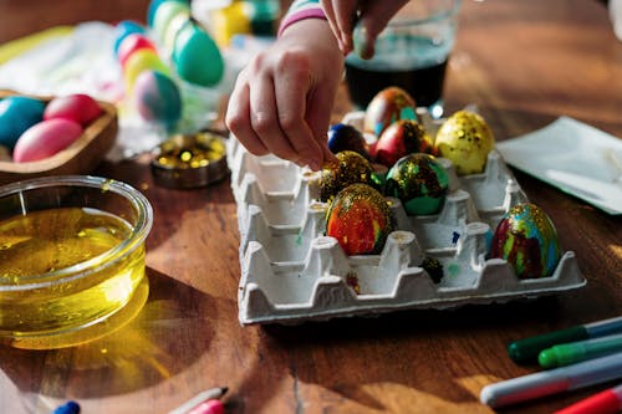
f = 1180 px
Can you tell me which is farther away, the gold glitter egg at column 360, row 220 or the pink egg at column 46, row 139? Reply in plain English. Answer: The pink egg, I'd say.
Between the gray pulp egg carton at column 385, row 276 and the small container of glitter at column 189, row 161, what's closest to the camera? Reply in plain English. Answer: The closer one is the gray pulp egg carton.
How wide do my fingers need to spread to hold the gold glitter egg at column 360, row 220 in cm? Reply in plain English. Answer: The gold glitter egg at column 360, row 220: about 4.4 cm.
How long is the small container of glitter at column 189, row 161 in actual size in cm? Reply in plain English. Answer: 5.8 cm.
